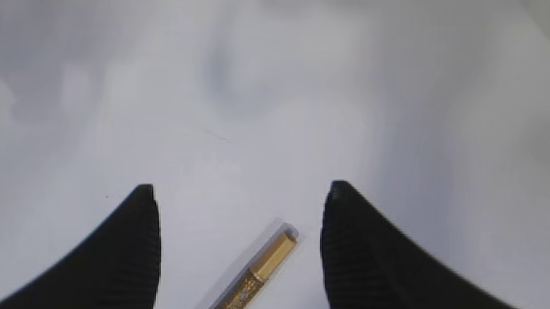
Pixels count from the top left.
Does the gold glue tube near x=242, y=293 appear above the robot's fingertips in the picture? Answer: No.
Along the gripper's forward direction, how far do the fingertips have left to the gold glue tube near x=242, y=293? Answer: About 12.5 centimeters, forward only.
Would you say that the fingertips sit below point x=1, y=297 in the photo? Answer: No.
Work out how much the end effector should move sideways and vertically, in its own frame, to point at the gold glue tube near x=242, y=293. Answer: Move 0.4 centimeters right and 16.7 centimeters down.
